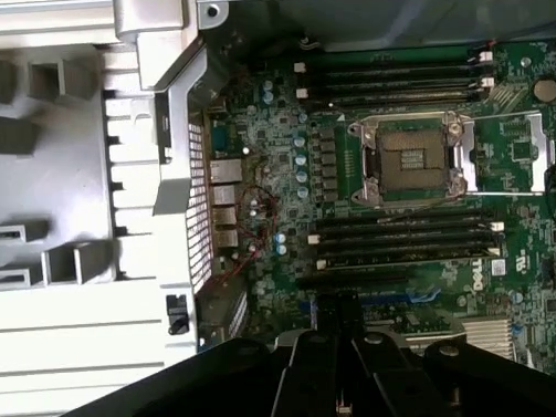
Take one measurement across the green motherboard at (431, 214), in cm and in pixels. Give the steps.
Actual size ≈ 25.9 cm
Edge pixels: (236, 221), (546, 210)
Apparent size = √((546 − 236)² + (221 − 210)²) = 310 px
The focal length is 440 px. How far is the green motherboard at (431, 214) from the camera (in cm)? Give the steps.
Distance from the camera = focal length × actual size ÷ apparent size = 440 × 25.9 ÷ 310 = 36.8 cm
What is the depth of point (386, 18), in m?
0.276
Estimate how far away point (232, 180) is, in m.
0.332
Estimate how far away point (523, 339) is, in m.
0.366
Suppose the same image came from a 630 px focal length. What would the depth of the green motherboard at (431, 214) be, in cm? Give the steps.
Distance from the camera = focal length × actual size ÷ apparent size = 630 × 25.9 ÷ 310 = 52.6 cm
